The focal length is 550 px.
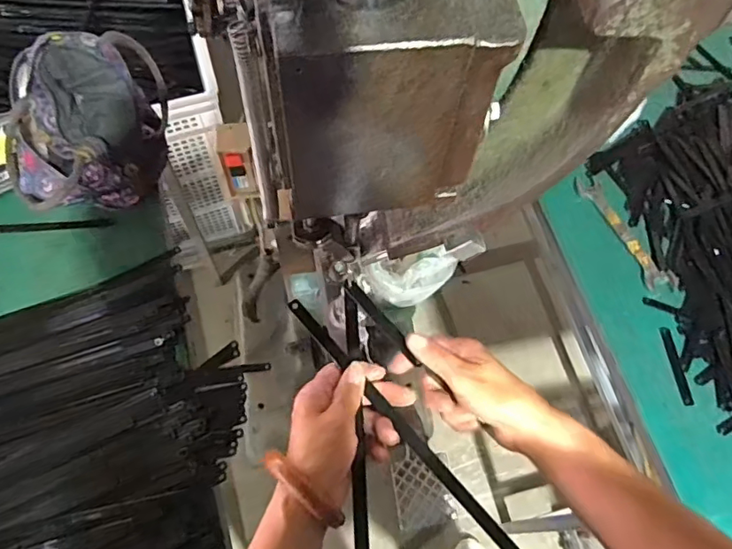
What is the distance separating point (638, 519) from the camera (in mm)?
396

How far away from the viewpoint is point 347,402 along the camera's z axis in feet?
1.444

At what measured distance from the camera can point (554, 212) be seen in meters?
0.808

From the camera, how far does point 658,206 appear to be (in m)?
0.823

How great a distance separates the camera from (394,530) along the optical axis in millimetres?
1389

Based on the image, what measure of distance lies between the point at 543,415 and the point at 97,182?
65.7 cm

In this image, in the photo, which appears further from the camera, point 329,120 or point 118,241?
point 118,241

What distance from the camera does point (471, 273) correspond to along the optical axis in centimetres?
175.9

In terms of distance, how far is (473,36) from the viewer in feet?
0.719

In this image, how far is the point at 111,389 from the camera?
0.726 metres

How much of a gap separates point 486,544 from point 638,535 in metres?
1.099

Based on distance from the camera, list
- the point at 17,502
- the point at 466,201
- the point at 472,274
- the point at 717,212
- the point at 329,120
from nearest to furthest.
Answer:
the point at 329,120 → the point at 466,201 → the point at 17,502 → the point at 717,212 → the point at 472,274

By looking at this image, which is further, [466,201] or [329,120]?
[466,201]

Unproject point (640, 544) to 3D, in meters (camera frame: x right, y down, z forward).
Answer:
(0.196, 0.192, 0.395)

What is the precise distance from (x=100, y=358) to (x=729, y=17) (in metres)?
0.754

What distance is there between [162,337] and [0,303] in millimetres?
269

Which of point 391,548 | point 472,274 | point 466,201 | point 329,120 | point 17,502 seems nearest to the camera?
point 329,120

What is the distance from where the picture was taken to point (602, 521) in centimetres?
41.0

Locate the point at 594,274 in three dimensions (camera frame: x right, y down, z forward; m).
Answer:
(0.319, -0.001, 0.772)

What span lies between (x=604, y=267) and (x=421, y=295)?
313mm

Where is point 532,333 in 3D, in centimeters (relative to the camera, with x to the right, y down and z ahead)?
(50.0, 17.7, 166.3)

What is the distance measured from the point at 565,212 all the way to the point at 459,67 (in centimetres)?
63.1

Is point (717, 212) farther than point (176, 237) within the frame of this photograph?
No
